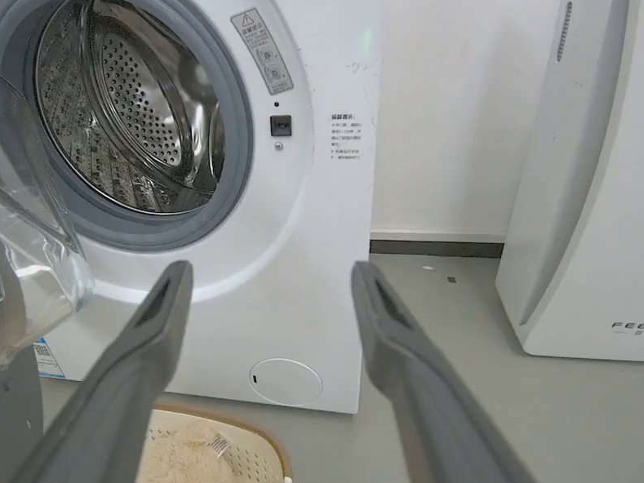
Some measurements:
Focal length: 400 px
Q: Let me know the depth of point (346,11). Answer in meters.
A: Estimated at 0.355 meters.
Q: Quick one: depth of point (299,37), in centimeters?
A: Maybe 36.7 centimeters.
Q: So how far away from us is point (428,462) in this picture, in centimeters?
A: The depth is 6.8 centimeters.
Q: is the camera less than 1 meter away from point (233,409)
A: yep
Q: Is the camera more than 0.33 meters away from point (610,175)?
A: yep
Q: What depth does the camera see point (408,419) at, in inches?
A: 3.0 inches from the camera.
